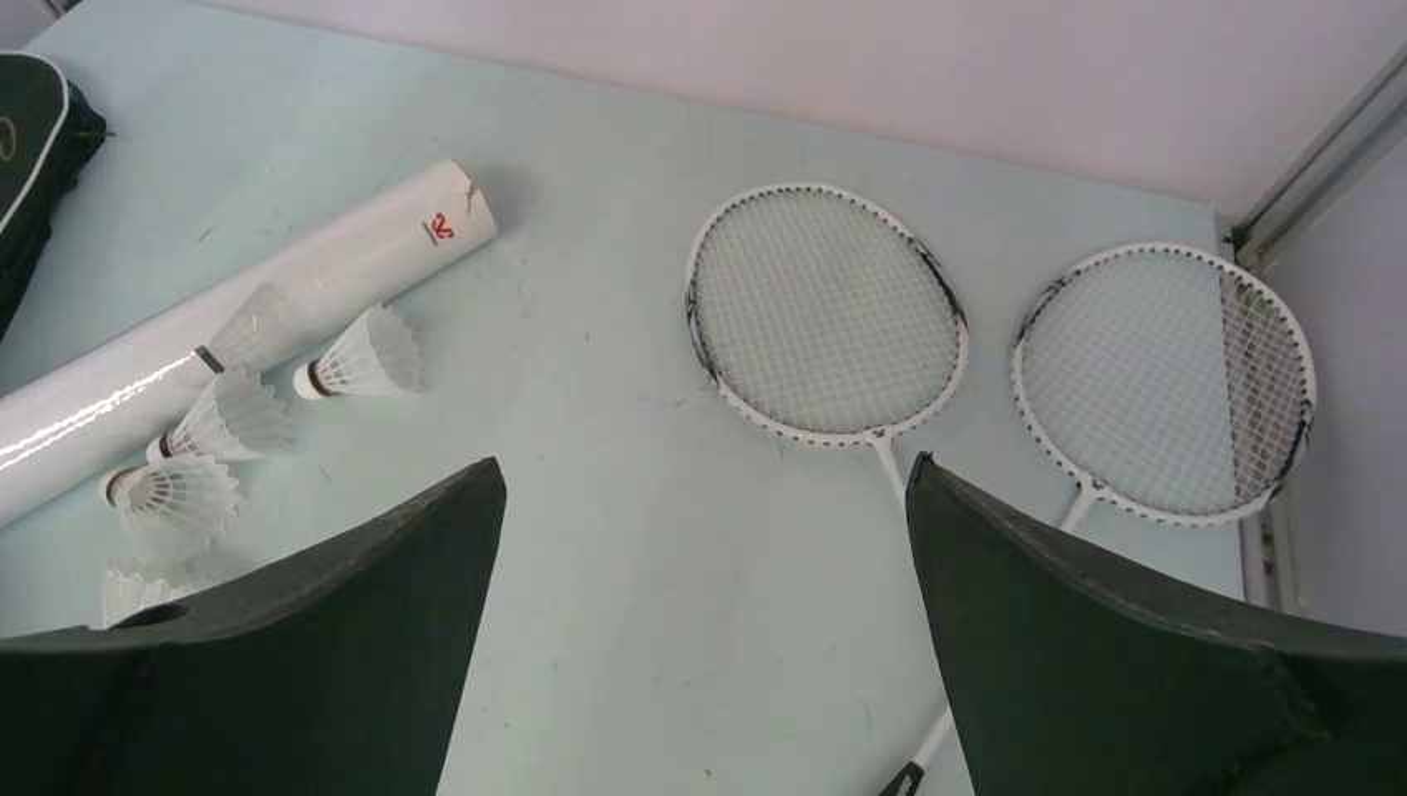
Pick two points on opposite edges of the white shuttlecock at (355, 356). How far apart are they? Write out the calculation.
Actual span ≈ 4.7 cm
Opposite edges: (354, 322), (358, 393)
Span in the image = √((358 - 354)² + (393 - 322)²) = 71 px
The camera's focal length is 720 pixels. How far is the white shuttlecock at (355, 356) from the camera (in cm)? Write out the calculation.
Depth = focal length · actual span / span in the image = 720 · 4.7 / 71 = 47.7 cm
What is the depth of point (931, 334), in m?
0.519
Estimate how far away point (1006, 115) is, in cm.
58.0
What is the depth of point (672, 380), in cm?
50.2
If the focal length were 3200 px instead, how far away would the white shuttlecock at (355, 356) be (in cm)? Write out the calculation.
Depth = focal length · actual span / span in the image = 3200 · 4.7 / 71 = 211.8 cm
